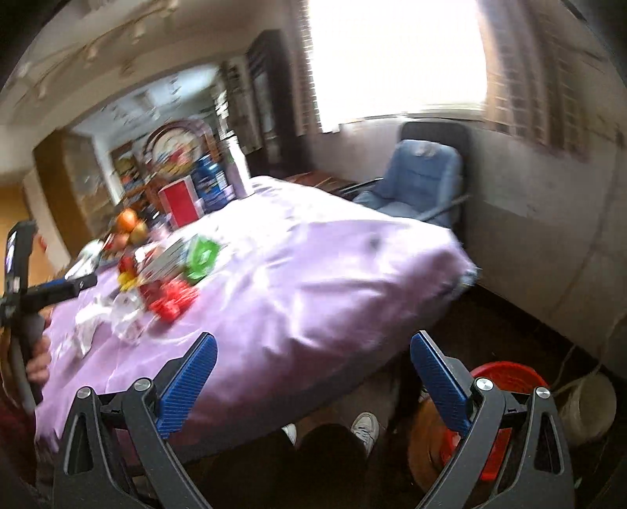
As for point (481, 298) and point (240, 415), the farther away is point (481, 298).
In camera coordinates, point (242, 205) has a depth of 68 cm.
Point (374, 469) appears at a camera distance of 59 cm.
Straight-line distance, point (240, 415) to point (470, 443): 20 cm.
Taking depth into account, point (481, 298) and point (242, 205) are 120 cm apart.
Point (362, 172) is at a depth of 147 cm.
The distance separating point (160, 338) and point (374, 469) is roughly 79 cm.
